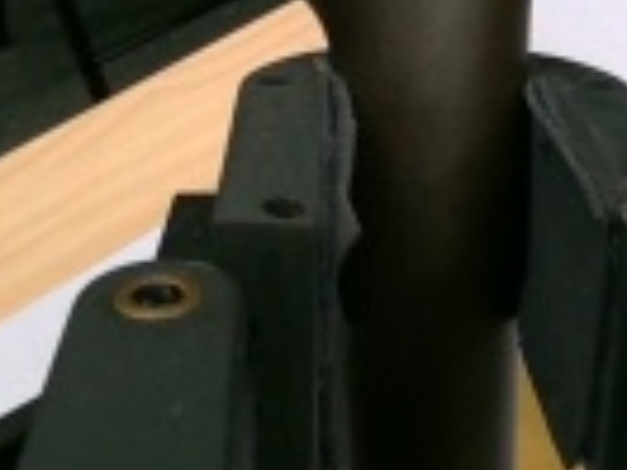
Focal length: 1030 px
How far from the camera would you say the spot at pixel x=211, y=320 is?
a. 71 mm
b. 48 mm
a. 71 mm
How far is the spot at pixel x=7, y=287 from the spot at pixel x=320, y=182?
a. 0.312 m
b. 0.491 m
a. 0.312 m
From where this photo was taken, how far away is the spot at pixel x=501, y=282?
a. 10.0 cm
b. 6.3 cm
a. 10.0 cm
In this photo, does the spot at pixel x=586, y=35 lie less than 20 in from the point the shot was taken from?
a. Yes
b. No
a. Yes
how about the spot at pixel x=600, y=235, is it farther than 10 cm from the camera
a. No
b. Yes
a. No
